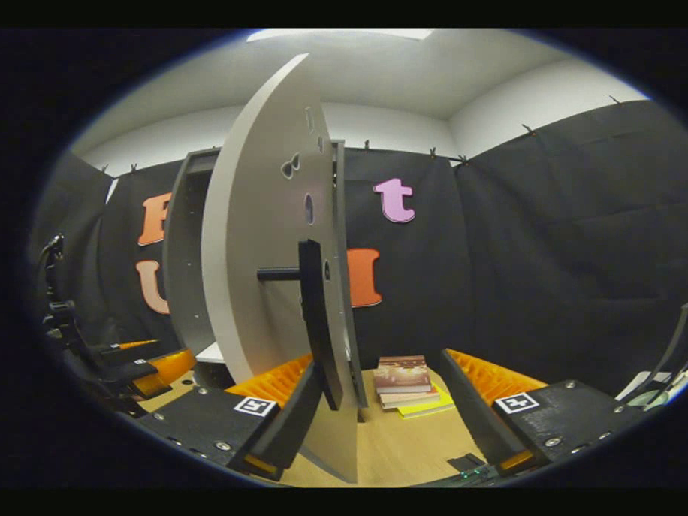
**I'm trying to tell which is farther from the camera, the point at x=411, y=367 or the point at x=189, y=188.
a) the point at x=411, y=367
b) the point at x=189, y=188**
a

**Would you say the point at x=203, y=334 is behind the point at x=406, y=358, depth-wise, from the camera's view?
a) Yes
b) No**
b

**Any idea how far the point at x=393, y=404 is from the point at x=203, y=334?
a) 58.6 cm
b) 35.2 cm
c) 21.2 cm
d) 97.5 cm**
c

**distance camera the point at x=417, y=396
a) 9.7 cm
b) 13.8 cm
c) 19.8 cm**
c

